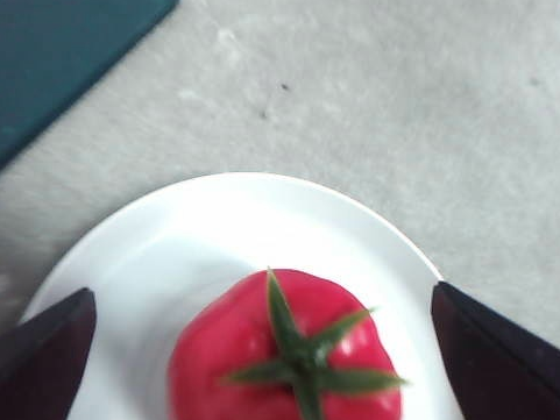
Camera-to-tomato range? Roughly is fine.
About 16 centimetres
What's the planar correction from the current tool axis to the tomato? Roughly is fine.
0 centimetres right; 4 centimetres down
